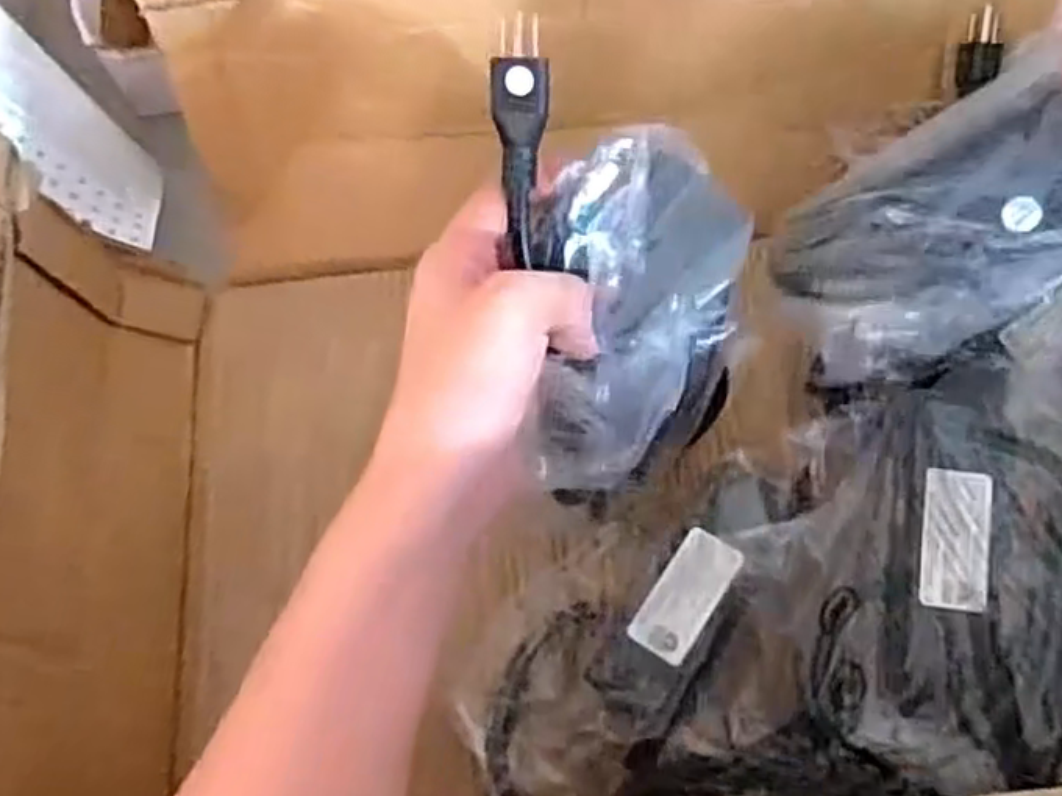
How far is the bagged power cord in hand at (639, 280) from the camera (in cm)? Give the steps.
Endpoints: (534, 20), (574, 500)
True size ≈ 18.9 cm
Apparent size = √((574 − 534)² + (500 − 20)²) = 482 px
Focal length ≈ 1030 px
Depth = focal length × true size ÷ apparent size = 1030 × 18.9 ÷ 482 = 40.4 cm
